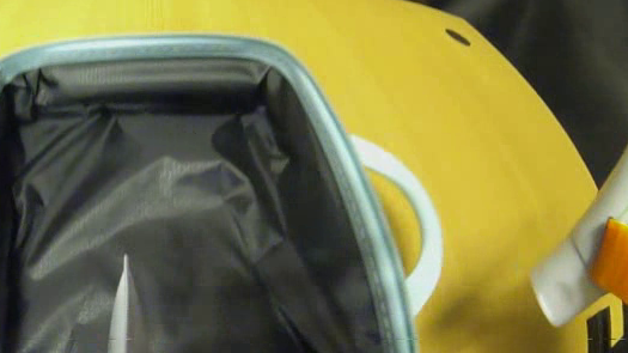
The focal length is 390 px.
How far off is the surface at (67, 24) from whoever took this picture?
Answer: about 343 mm
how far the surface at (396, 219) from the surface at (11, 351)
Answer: about 295 mm
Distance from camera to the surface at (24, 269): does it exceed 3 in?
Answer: yep
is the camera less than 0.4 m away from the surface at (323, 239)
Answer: yep
